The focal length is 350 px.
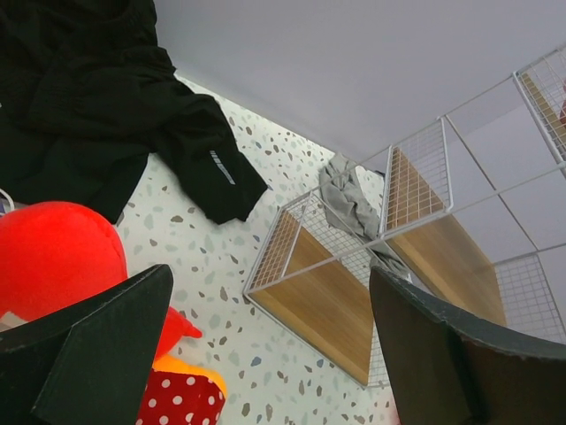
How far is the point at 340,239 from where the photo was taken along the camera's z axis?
2.455 feet

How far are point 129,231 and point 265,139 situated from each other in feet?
1.177

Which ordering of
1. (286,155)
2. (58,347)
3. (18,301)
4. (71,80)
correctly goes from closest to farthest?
(58,347)
(18,301)
(71,80)
(286,155)

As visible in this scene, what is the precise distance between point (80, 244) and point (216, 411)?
0.210 meters

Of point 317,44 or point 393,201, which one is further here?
point 317,44

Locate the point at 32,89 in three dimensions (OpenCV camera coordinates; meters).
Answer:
(-0.286, -0.140, 0.380)

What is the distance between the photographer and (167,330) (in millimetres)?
362

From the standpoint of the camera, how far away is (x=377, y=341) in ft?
2.232

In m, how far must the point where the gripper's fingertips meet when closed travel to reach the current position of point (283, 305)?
0.408

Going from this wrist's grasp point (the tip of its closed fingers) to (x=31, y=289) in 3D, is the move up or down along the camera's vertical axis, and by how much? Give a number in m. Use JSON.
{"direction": "down", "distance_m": 0.032}

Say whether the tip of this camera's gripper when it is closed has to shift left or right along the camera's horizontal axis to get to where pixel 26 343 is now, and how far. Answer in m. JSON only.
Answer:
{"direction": "left", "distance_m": 0.045}

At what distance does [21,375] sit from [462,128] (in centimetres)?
103.9

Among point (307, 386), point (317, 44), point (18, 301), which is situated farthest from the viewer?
point (317, 44)

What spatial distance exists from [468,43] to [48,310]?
0.789 meters

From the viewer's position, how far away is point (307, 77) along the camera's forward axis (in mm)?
677

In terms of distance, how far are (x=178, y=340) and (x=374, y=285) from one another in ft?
1.001

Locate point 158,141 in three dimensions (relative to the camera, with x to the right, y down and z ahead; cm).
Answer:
(-18.1, -10.3, 47.9)

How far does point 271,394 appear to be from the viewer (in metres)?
0.477

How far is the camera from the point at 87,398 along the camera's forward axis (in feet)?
0.277

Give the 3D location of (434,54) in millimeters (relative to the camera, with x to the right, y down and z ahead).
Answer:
(291, -320, 679)

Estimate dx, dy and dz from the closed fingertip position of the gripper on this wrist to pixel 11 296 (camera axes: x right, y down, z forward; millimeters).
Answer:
(-198, 36, 106)

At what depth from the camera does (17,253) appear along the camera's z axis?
0.259m

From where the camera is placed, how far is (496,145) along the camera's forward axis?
0.893 m

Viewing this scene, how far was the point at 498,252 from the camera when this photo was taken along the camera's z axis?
0.839 meters

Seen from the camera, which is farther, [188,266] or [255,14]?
[255,14]

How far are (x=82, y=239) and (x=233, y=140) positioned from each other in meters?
0.317

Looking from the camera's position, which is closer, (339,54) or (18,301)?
(18,301)
